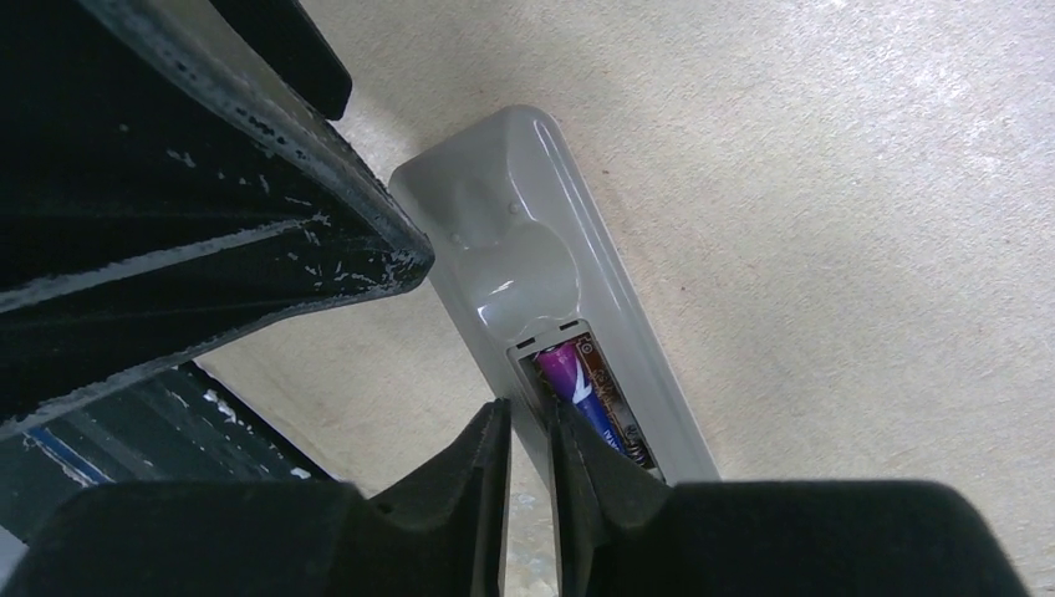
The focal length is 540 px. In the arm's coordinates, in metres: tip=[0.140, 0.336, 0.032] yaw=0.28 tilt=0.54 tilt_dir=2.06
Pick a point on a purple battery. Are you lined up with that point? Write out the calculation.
Purple battery: at (559, 360)
Spot straight below the gripper: (530, 400)
Error right in the picture ≈ 0.008 m
Error up in the picture ≈ 0.012 m
Picture right, in the arm's axes = (cos(yaw), sin(yaw)) = (cos(0.28), sin(0.28)) = (0.961, 0.276)
Picture up, in the arm's axes = (-sin(yaw), cos(yaw)) = (-0.276, 0.961)
Move = error right × picture right + error up × picture up = 0.008 × (0.961, 0.276) + 0.012 × (-0.276, 0.961) = (0.004, 0.014) m
New position = tip + move = (0.140, 0.336) + (0.004, 0.014) = (0.144, 0.350) m
Distance to move = √(0.004² + 0.014²) = 0.015 m
Lined up (within 0.02 m)? 0.015 < 0.02, so yes
